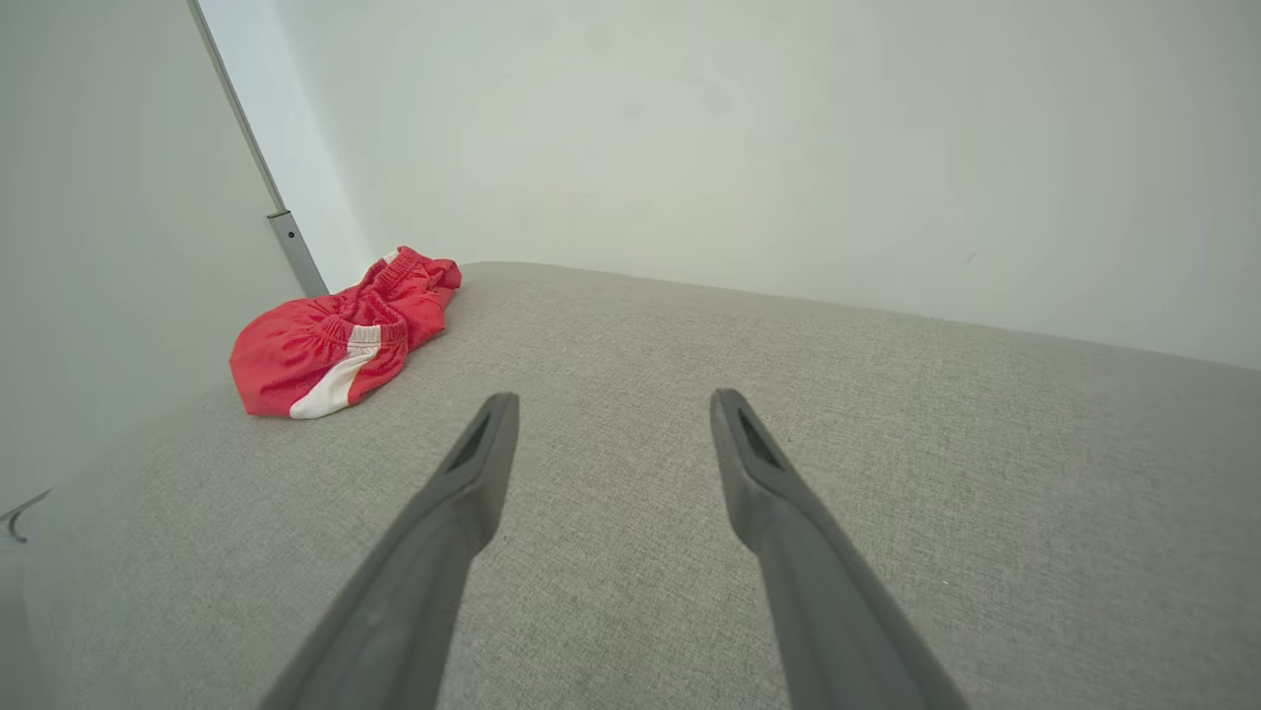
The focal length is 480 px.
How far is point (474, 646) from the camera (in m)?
0.18
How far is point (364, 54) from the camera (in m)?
0.78
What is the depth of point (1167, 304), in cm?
39.8
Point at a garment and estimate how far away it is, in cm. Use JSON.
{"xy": [336, 351], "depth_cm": 33.7}
